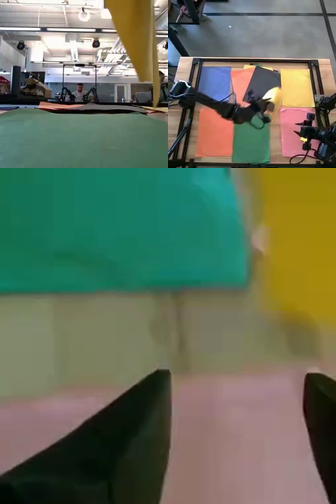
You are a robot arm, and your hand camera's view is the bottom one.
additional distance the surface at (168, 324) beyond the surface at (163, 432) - 0.239 m
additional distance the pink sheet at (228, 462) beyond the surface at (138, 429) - 0.231 m
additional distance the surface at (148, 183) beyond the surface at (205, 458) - 0.063 m
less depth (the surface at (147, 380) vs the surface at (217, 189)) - the surface at (147, 380)
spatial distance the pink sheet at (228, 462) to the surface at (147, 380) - 0.226 m
